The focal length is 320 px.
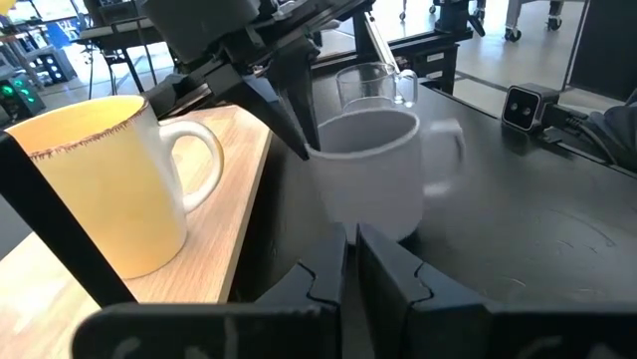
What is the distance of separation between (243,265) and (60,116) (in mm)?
166

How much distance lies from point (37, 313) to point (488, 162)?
39.8 cm

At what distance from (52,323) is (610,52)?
2861 mm

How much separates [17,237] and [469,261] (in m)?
0.467

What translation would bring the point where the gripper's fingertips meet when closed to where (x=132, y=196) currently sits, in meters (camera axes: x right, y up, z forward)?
(-0.119, 0.011, 0.076)

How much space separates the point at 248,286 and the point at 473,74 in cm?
323.9

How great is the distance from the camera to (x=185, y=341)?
0.118ft

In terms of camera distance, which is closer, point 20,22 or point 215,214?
point 215,214

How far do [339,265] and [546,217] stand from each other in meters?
0.262

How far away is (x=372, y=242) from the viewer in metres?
0.086

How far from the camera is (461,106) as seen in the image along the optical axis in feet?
1.523

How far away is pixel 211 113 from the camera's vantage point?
46.8 cm

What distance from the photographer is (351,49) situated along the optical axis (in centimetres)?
76.9

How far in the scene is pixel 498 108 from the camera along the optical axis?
7.731ft

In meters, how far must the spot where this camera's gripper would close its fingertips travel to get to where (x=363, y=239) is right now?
0.021

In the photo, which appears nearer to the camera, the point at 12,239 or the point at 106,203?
the point at 106,203

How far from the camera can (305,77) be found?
21.9cm

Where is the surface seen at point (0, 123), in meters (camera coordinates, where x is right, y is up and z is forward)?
(-3.674, 0.678, 3.657)

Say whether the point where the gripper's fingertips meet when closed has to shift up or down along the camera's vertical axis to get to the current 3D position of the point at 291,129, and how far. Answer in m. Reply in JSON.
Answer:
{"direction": "up", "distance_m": 0.057}

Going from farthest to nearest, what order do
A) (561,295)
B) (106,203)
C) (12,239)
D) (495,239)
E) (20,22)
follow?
(20,22)
(12,239)
(495,239)
(561,295)
(106,203)

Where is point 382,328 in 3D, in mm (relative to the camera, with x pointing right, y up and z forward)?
(14, -34, 75)

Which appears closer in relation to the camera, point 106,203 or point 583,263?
point 106,203

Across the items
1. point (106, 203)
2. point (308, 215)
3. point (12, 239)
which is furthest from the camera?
point (12, 239)

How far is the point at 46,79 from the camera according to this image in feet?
14.795

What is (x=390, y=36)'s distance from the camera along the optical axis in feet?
2.592

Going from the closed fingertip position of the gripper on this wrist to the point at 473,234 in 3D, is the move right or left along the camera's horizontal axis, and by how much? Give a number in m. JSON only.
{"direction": "right", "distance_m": 0.113}

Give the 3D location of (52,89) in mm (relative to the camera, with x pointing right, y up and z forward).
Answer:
(-3773, 1305, 4466)
